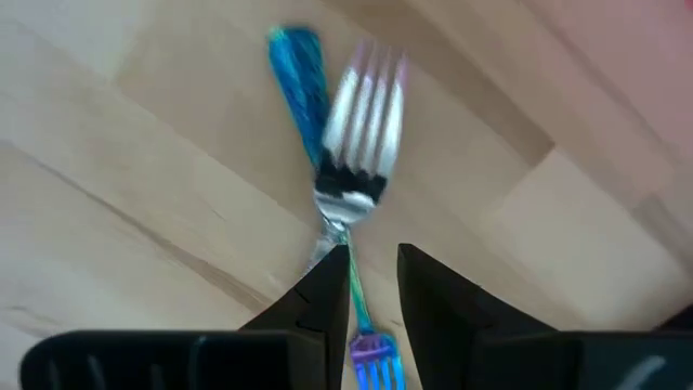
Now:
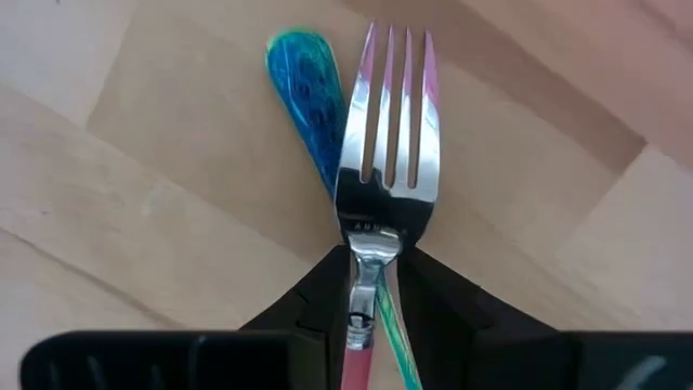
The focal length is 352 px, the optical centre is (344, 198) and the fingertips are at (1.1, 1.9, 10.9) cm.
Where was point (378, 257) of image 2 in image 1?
[342, 220]
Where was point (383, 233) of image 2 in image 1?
[348, 202]
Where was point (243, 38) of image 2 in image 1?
[249, 26]
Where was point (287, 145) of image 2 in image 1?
[279, 116]
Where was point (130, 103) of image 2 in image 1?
[153, 68]
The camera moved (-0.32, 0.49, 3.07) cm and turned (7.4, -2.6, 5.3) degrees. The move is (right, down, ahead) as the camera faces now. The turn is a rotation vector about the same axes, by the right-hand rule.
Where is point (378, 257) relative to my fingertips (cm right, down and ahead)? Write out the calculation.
Same point in image 1: (342, 220)
Lens distortion: small
Without the rotation = (342, 220) rotated by (-7.4, 2.6, -5.3) degrees = (362, 266)
Parallax in x = 362 − 378 = -16 px
Pixels from centre = 362 − 344 = 18 px
Depth = (focal length × move right − pixels from centre × move ahead) / parallax = (352 × (-0.32) − 18 × 3.07) / (-16) = (-112.64 − 55.26) / (-16) = -167.9 / (-16) = 10.5 cm
Right of the camera = (x − centre x) × depth / focal length = (378 − 344) × 10.5 / 352 = 1.0 cm
Down from the camera = (y − centre y) × depth / focal length = (257 − 198) × 10.5 / 352 = 1.8 cm
Offset = (right, down, depth) − fingertips = (1.0, 1.8, 10.5) − (1.1, 1.9, 10.9) = (-0.1, -0.1, -0.4) cm
Is that point where the fingertips would close? yes
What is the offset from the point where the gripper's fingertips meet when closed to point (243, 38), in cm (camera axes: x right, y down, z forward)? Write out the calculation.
Same point in image 1: (249, 26)
Lens distortion: small
Without the rotation = (249, 26) rotated by (-7.4, 2.6, -5.3) degrees = (258, 89)
Parallax in y = 89 − 38 = 51 px
Pixels from centre = 89 − 198 = -109 px
Depth = (focal length × move down − pixels from centre × move ahead) / parallax = (352 × 0.49 − (-109) × 3.07) / 51 = (172.48 − (-334.63)) / 51 = 507.11 / 51 = 9.9 cm
Right of the camera = (x − centre x) × depth / focal length = (243 − 344) × 9.9 / 352 = -2.8 cm
Down from the camera = (y − centre y) × depth / focal length = (38 − 198) × 9.9 / 352 = -4.5 cm
Offset = (right, down, depth) − fingertips = (-2.8, -4.5, 9.9) − (1.1, 1.9, 10.9) = (-3.9, -6.4, -1.0) cm
Is that point where the fingertips would close? no
